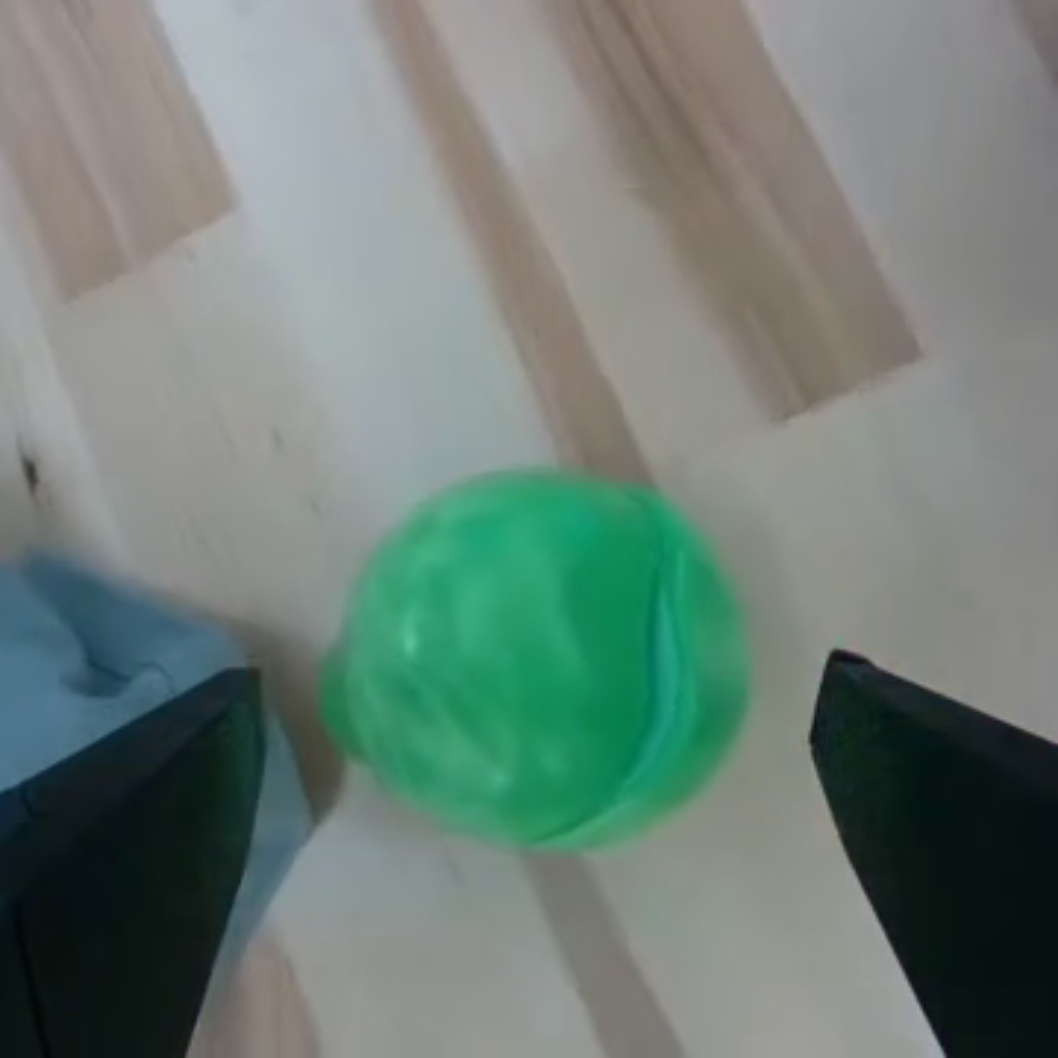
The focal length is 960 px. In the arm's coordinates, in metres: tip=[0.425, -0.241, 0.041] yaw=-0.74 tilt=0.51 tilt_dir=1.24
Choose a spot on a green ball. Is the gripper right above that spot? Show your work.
Green ball: at (536, 665)
Where the gripper would land: (532, 704)
Offset right in the image ~ 0.000 m
Offset up in the image ~ 0.004 m
Image right, in the arm's axes = (cos(yaw), sin(yaw)) = (cos(-0.74), sin(-0.74)) = (0.738, -0.674)
Image up, in the arm's axes = (-sin(yaw), cos(yaw)) = (0.674, 0.738)
Move = offset right * image right + offset up * image up = 0.000 * (0.738, -0.674) + 0.004 * (0.674, 0.738) = (0.003, 0.003) m
New position = tip + move = (0.425, -0.241) + (0.003, 0.003) = (0.428, -0.238) m
Length of the move = sqrt(0.003**2 + 0.003**2) = 0.004 m
Lined up (within 0.02 m)? 0.004 < 0.02, so yes
